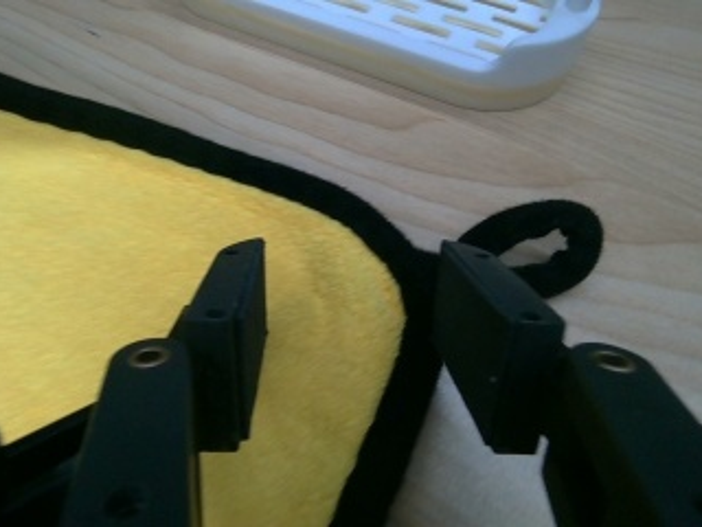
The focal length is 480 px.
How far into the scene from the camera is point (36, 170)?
134mm

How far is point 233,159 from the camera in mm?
141

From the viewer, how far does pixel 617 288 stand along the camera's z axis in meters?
0.133

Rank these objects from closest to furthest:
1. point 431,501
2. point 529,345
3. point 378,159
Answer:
point 529,345 → point 431,501 → point 378,159

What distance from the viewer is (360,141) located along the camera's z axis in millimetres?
157

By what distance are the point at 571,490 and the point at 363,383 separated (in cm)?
5.2

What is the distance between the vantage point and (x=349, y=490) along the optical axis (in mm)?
101

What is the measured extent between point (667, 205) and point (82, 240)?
0.165 m

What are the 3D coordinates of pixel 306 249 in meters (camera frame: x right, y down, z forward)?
(-0.011, -0.003, 0.113)

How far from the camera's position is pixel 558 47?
0.152 meters

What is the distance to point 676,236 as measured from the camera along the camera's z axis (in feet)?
0.471

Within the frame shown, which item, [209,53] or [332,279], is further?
[209,53]

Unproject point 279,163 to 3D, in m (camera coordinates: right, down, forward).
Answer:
(-0.023, -0.032, 0.150)

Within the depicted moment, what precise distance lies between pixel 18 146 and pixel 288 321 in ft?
0.344

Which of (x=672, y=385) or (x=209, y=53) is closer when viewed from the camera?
(x=672, y=385)

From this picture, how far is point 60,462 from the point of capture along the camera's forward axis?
0.058 meters

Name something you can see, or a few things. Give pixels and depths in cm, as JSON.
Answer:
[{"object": "cloth", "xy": [49, 220], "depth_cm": 11.6}]

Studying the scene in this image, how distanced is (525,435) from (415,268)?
4.1 centimetres
